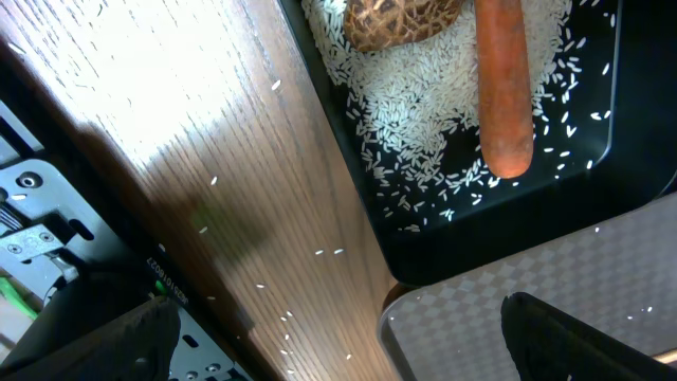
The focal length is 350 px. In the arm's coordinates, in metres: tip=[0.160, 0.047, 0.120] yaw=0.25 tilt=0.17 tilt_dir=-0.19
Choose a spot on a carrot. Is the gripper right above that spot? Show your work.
Carrot: pixel (506, 128)
Going straight down, the gripper lands at: (306, 137)
Offset right in the picture ≈ 0.108 m
Offset up in the picture ≈ 0.012 m
Picture right, in the arm's axes = (cos(yaw), sin(yaw)) = (cos(0.25), sin(0.25)) = (0.969, 0.247)
Picture up, in the arm's axes = (-sin(yaw), cos(yaw)) = (-0.247, 0.969)
Move = offset right × picture right + offset up × picture up = 0.108 × (0.969, 0.247) + 0.012 × (-0.247, 0.969) = (0.102, 0.038) m
Goal = tip + move = (0.160, 0.047) + (0.102, 0.038) = (0.262, 0.085) m
Length of the move = √(0.102² + 0.038²) = 0.109 m
Lined up (within 0.02 m)? 0.109 ≥ 0.02, so no
